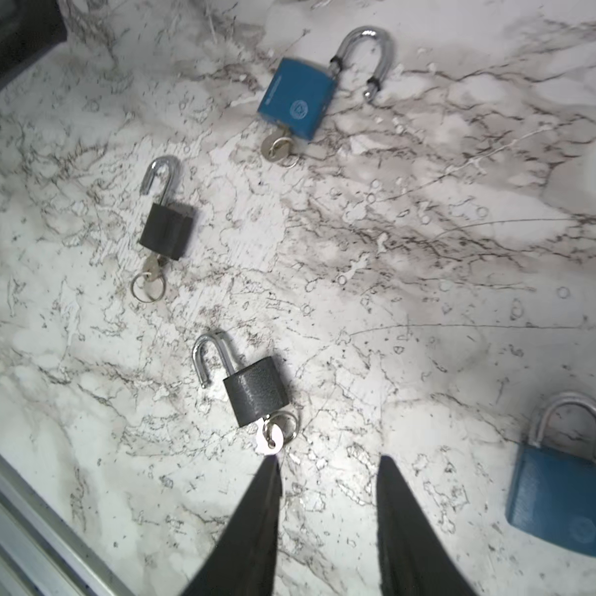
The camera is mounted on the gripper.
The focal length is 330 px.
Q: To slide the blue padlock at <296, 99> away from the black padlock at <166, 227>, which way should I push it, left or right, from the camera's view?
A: Right.
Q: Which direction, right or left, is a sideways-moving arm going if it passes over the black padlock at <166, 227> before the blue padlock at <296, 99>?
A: Right.
